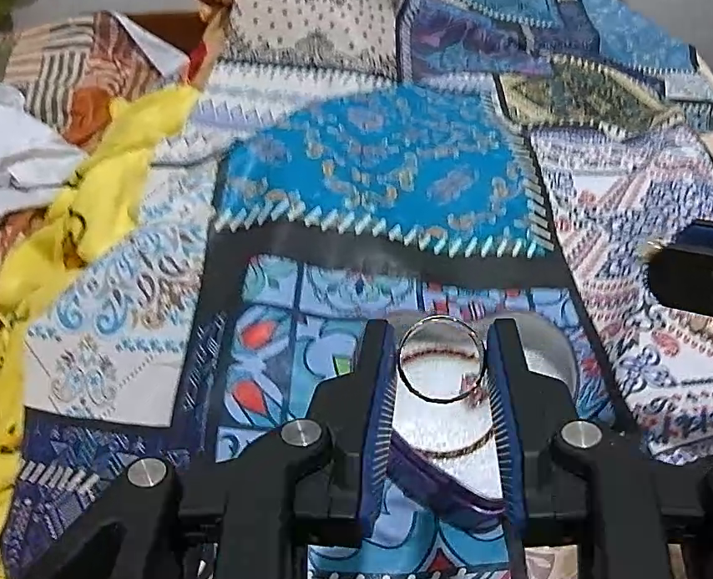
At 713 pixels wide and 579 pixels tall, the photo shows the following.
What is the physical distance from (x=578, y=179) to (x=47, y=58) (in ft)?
3.06

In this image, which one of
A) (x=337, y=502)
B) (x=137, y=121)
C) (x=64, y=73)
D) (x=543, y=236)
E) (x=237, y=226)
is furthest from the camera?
(x=64, y=73)

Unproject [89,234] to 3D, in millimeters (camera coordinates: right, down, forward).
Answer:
(-217, -35, 373)

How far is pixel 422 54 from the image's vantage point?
2.025ft

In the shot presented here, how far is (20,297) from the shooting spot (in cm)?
41.0

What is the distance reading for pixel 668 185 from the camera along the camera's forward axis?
31.4 cm

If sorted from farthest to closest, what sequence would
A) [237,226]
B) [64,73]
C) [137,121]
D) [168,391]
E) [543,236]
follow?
[64,73]
[137,121]
[543,236]
[237,226]
[168,391]

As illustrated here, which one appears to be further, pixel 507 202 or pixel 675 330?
pixel 507 202

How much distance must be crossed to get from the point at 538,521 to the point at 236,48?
61.4cm

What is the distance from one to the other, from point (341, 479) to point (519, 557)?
0.14 metres

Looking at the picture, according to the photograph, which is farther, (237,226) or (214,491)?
(237,226)

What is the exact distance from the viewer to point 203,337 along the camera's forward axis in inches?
10.49

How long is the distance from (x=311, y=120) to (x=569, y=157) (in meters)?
0.21

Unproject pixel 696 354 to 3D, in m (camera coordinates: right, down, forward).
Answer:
(0.169, 0.040, 0.218)

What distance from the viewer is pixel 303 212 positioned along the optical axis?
0.993 feet

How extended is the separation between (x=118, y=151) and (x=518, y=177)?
35.7 centimetres

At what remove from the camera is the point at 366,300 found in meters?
0.28

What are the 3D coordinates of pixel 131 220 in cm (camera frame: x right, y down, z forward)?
(-18.7, -4.9, 39.4)

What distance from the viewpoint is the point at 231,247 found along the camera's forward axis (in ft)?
0.97

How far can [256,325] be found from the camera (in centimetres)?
25.9

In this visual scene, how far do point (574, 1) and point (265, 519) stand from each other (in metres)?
0.93

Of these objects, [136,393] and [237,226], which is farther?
[237,226]

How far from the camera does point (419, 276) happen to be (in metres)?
0.29
